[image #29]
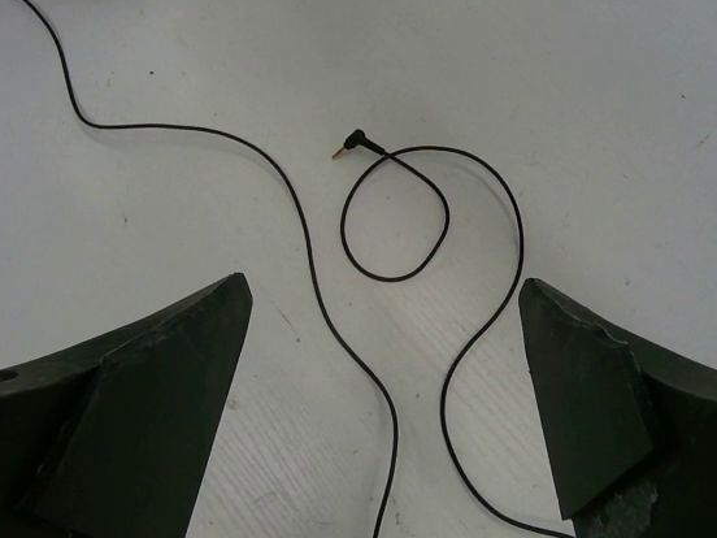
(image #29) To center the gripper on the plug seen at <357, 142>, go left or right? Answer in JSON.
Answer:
{"value": "left"}
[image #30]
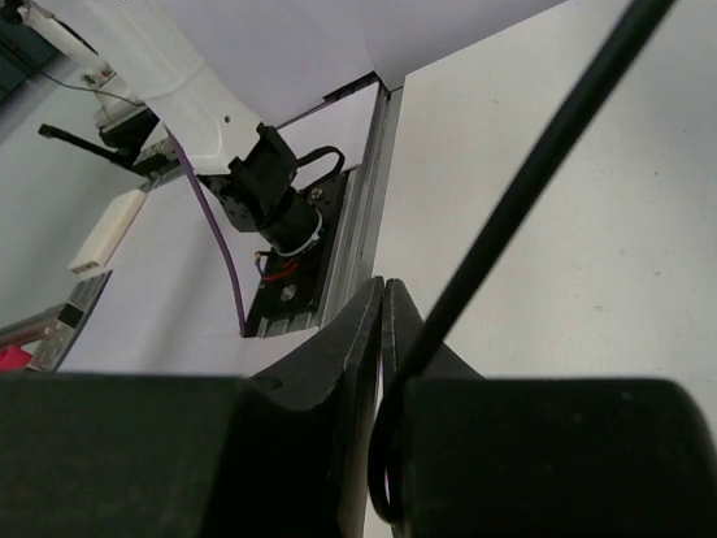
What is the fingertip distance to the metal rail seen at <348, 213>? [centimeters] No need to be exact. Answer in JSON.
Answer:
{"value_cm": 45}
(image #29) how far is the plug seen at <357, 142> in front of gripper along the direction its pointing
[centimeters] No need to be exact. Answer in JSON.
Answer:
{"value_cm": 15}
